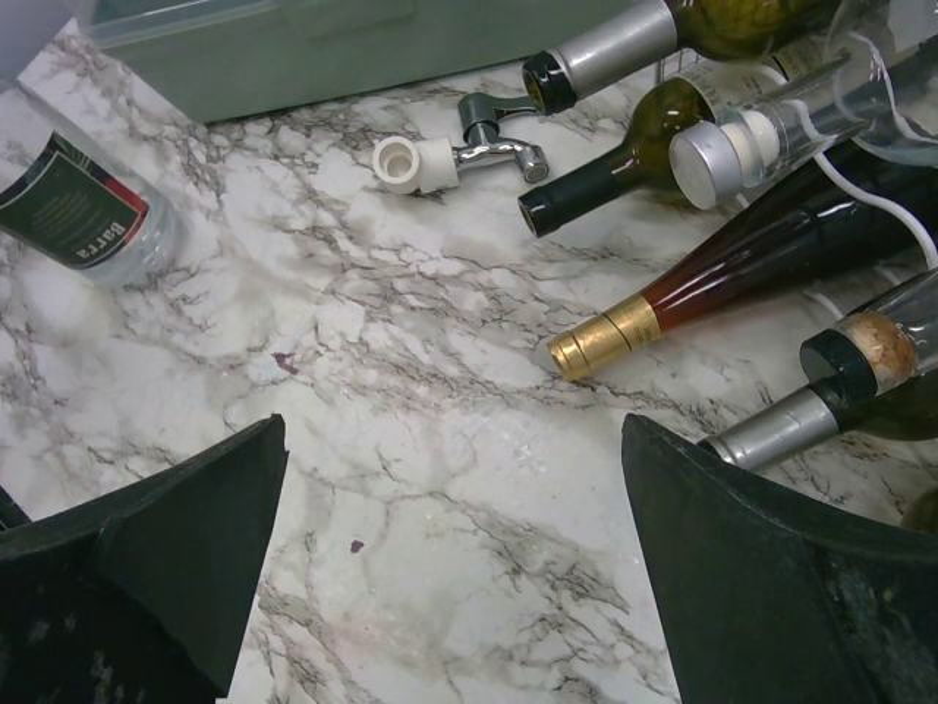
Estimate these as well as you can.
**Question:** Give me the fingertip distance to the wine bottle at (724, 30).
**Answer:** roughly 23.9 centimeters

